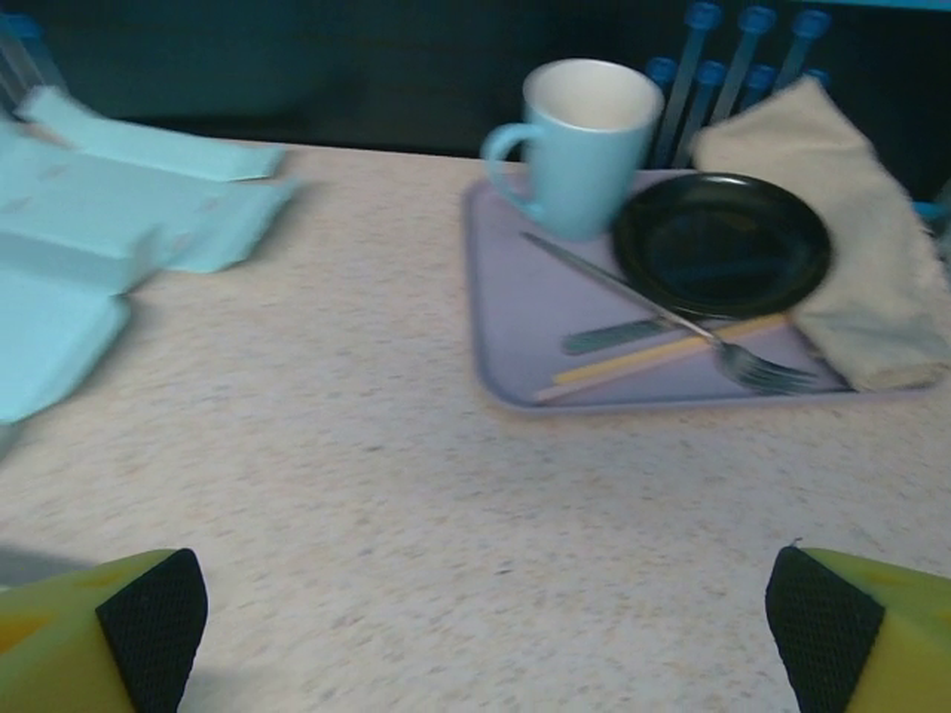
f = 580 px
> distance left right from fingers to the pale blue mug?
6.4 cm to the right
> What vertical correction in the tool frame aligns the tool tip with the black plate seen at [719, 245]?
3.7 cm down
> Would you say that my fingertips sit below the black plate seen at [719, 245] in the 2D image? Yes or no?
Yes
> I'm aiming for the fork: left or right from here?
Right
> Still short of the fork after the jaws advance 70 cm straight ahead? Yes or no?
No
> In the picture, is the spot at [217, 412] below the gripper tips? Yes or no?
No
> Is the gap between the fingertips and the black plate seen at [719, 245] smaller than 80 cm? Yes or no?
Yes
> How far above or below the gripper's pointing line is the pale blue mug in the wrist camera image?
3.7 cm up
